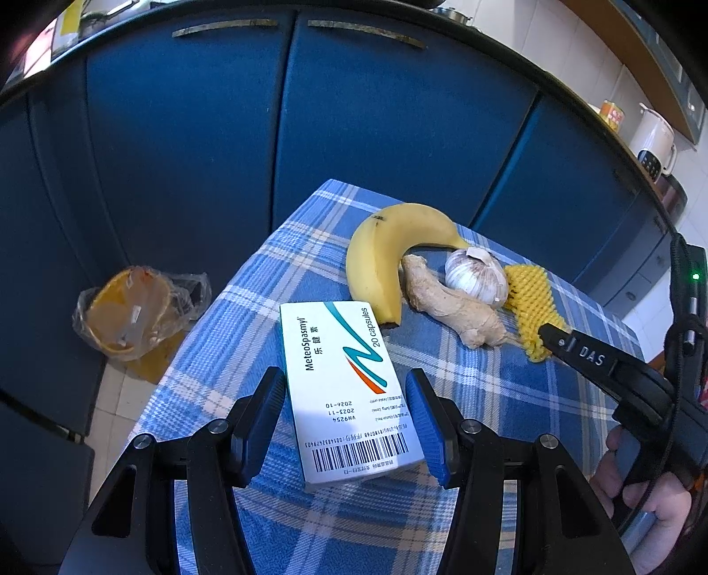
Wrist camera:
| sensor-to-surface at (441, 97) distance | 0.297m |
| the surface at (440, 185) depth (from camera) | 0.420m |
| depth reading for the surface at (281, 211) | 0.454m |
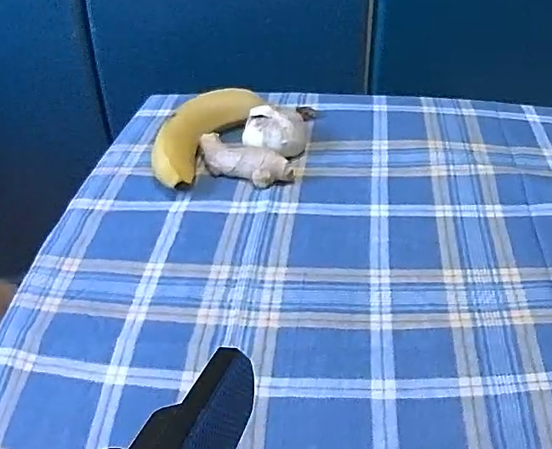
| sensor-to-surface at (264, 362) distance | 0.291m |
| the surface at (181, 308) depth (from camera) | 0.328m |
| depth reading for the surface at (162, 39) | 0.646m |
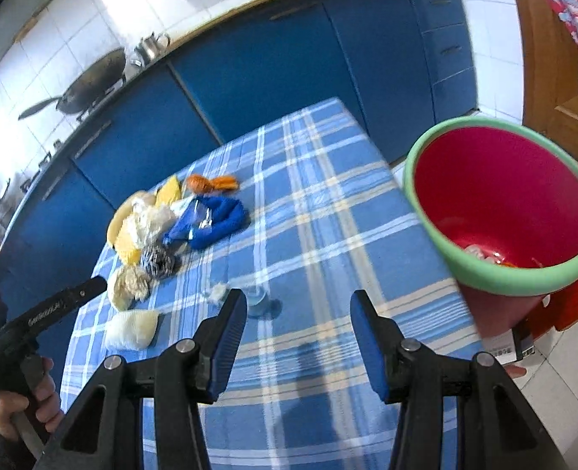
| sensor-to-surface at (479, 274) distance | 0.159m |
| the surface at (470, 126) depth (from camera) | 0.259m |
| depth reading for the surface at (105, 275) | 0.383m |
